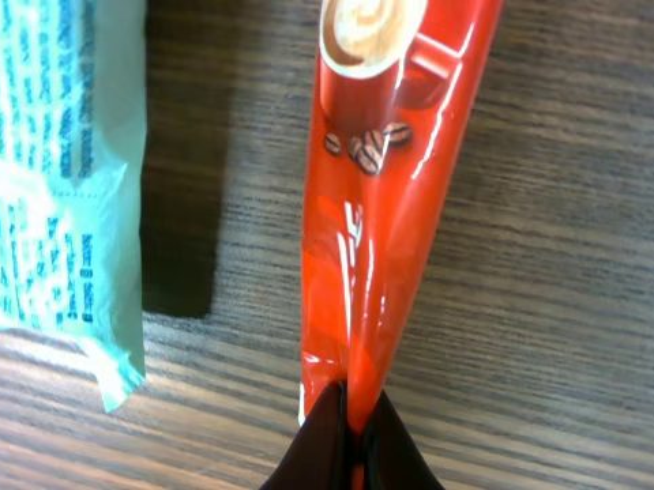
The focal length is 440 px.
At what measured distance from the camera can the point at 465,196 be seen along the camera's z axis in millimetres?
79

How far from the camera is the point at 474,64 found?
62mm

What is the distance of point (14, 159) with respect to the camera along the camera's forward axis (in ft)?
0.212

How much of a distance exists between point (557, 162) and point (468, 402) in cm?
5.4

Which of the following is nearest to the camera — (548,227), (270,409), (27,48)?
(27,48)

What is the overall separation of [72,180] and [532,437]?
0.334 ft

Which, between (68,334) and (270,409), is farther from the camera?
(270,409)

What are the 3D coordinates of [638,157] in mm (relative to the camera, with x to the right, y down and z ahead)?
(52, -15, 70)

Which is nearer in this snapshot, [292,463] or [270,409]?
[292,463]

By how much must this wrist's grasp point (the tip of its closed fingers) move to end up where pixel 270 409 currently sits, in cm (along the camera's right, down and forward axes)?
(-1.9, 0.5, 1.2)

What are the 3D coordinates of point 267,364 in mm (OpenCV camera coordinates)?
(-13, 27, 101)

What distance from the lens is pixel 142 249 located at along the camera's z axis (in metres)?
0.096

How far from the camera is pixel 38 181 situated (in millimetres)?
66

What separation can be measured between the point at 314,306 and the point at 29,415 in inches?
3.71

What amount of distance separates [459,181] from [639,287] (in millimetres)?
39

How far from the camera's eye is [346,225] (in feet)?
0.248

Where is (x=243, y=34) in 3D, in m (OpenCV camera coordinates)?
(-0.014, -0.036, 0.076)

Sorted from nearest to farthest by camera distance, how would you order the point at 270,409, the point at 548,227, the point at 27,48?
1. the point at 27,48
2. the point at 548,227
3. the point at 270,409

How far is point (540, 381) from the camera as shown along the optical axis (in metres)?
0.090

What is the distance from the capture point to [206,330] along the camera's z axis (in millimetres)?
101

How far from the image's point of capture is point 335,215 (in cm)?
7.6

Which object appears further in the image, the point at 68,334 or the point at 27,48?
the point at 68,334

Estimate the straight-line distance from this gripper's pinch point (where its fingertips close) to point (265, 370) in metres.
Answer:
0.022

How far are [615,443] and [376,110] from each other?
88mm

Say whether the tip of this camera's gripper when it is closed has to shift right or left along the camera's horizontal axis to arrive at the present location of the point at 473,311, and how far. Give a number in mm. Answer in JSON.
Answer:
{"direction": "right", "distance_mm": 24}

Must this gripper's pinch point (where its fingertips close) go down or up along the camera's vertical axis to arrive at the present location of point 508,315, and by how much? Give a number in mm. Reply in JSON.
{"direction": "up", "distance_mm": 21}

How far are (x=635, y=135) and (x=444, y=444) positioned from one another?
7.5cm
